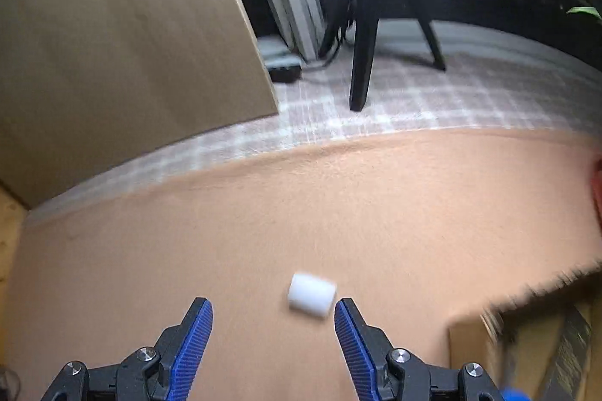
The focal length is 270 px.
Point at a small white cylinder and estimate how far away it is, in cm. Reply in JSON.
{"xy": [311, 294], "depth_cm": 17.2}
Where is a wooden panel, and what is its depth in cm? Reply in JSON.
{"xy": [100, 54], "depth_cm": 18.7}
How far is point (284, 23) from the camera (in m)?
0.243
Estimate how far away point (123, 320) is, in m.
0.218
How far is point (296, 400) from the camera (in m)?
0.153
